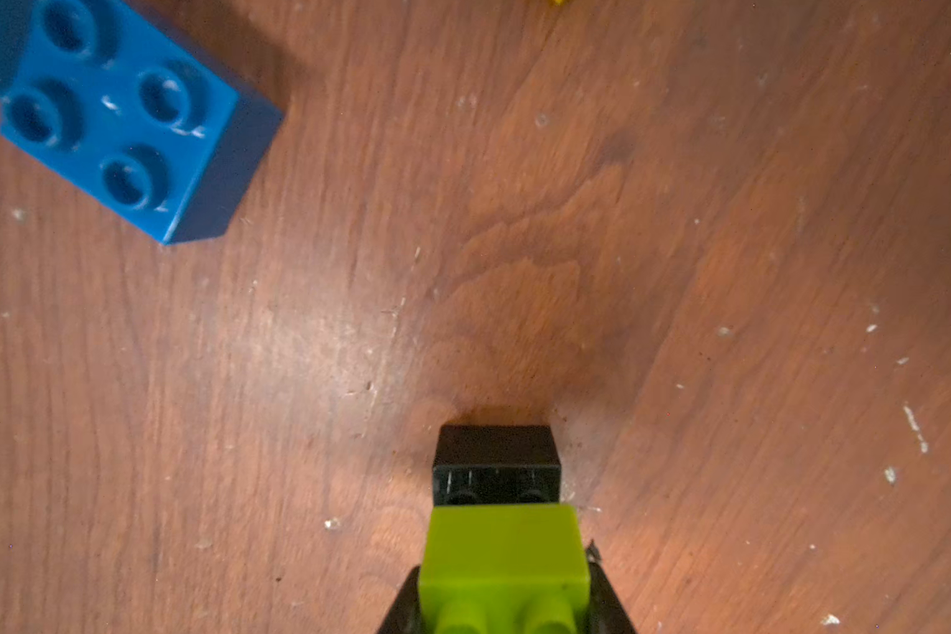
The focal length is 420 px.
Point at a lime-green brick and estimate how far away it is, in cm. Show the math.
Position in the image: (503, 575)
Opposite edges: (421, 611), (586, 608)
Size in pixels = √((586 - 421)² + (611 - 608)²) = 165 px
True size ≈ 3.0 cm
Distance from the camera = focal length · true size / size in pixels = 420 · 3.0 / 165 = 7.6 cm
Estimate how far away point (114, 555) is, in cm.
12.3
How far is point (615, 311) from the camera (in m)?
0.109
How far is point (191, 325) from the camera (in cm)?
10.4
